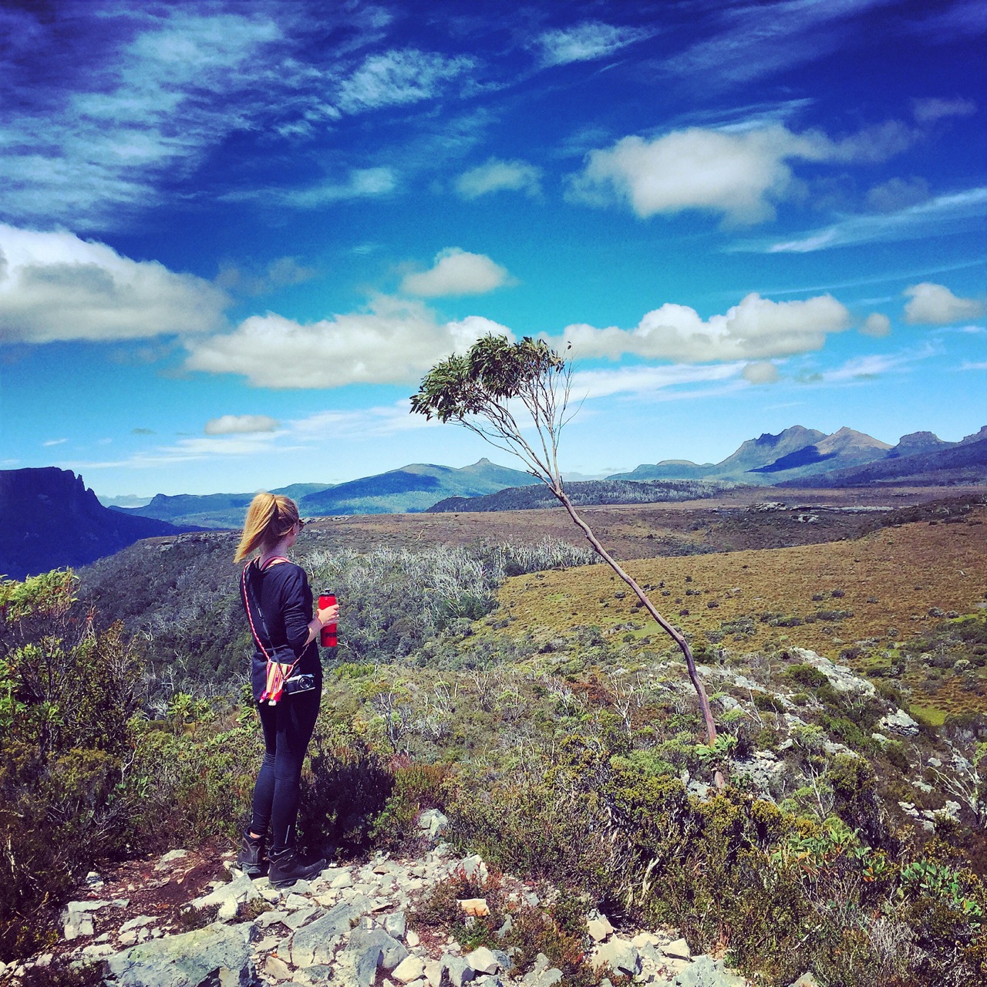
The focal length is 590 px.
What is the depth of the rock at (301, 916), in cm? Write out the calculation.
Edge pixels: (285, 925), (321, 907)
Actual size: about 22.4 cm
Apparent size = sqrt((321 - 285)^2 + (925 - 907)^2) = 40 px
Depth = focal length * actual size / apparent size = 590 * 22.4 / 40 = 330.4 cm
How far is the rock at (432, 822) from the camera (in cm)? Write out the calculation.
Edge pixels: (419, 814), (442, 833)
Actual size: about 22.3 cm
Apparent size = sqrt((442 - 419)^2 + (833 - 814)^2) = 30 px
Depth = focal length * actual size / apparent size = 590 * 22.3 / 30 = 438.6 cm
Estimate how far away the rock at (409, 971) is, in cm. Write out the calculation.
Edge pixels: (398, 981), (421, 959)
Actual size: about 15.9 cm
Apparent size = sqrt((421 - 398)^2 + (981 - 959)^2) = 32 px
Depth = focal length * actual size / apparent size = 590 * 15.9 / 32 = 293.2 cm
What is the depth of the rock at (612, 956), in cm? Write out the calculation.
Edge pixels: (591, 957), (639, 958)
Actual size: about 25.9 cm
Apparent size = sqrt((639 - 591)^2 + (958 - 957)^2) = 48 px
Depth = focal length * actual size / apparent size = 590 * 25.9 / 48 = 318.4 cm
